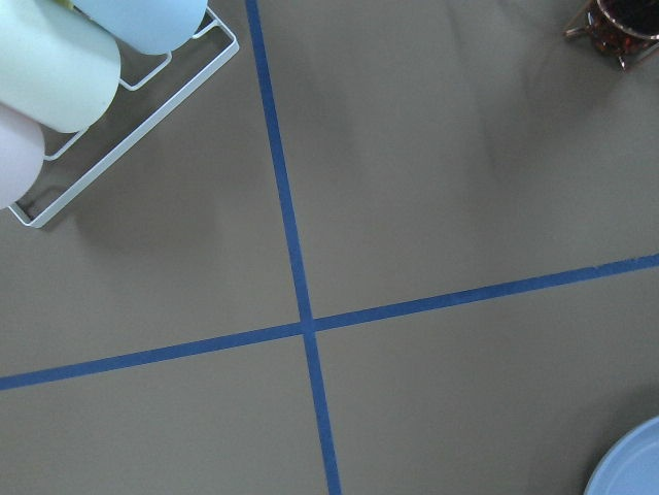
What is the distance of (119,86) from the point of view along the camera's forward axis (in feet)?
1.321

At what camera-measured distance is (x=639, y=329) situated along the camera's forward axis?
0.378m

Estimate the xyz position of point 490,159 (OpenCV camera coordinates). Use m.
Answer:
(0.131, -0.074, 0.392)

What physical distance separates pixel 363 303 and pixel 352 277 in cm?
2.3

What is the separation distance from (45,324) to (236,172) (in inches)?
7.79

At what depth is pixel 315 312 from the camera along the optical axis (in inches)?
15.17

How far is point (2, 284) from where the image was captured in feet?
1.287

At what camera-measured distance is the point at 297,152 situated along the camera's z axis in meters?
0.396

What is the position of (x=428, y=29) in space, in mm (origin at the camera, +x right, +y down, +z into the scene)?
(83, -185, 402)

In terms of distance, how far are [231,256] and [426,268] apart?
0.159 m

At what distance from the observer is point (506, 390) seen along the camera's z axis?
0.377m

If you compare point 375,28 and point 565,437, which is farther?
point 375,28

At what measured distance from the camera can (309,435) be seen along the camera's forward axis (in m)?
0.378

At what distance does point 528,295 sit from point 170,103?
329 millimetres

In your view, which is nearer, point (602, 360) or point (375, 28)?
point (602, 360)

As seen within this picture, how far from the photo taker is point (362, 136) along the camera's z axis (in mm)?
396

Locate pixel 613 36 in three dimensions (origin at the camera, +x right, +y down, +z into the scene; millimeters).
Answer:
(221, -167, 372)

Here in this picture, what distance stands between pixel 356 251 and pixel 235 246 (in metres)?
0.099

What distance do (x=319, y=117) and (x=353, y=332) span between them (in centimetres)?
17.9

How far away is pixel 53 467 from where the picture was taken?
1.247ft
